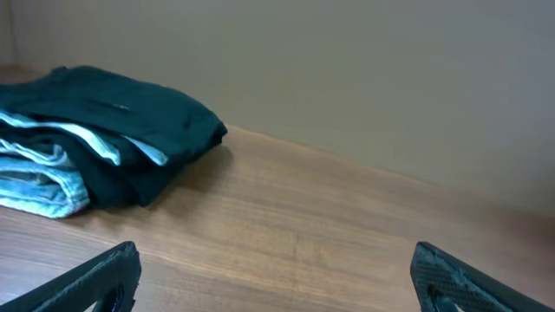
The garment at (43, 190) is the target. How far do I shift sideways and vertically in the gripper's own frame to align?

It's 28.0 cm to the left and 11.0 cm down.

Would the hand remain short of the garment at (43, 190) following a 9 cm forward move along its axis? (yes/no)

yes

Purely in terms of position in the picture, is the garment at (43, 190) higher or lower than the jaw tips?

The garment at (43, 190) is higher in the picture.

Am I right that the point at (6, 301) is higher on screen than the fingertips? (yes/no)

No.

